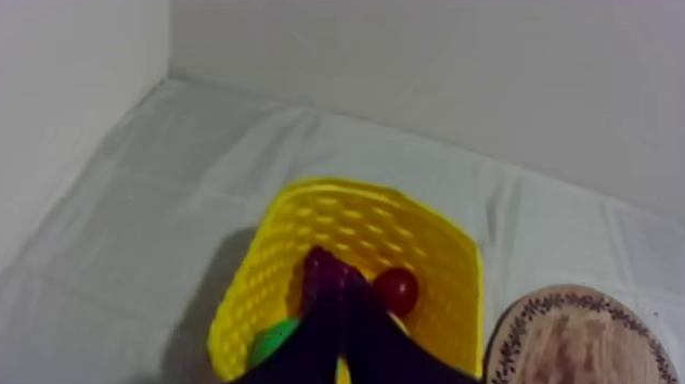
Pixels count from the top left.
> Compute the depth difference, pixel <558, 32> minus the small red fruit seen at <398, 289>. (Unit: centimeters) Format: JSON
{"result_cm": 10.8}
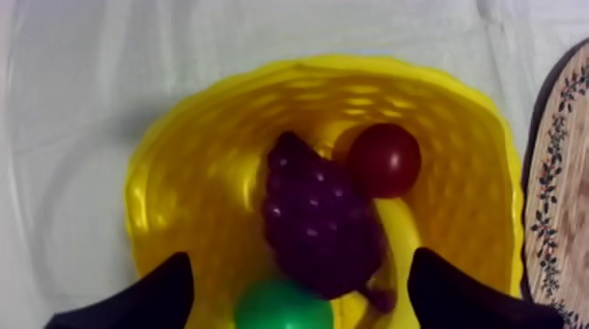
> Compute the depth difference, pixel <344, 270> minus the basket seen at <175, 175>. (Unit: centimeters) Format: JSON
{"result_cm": 3.1}
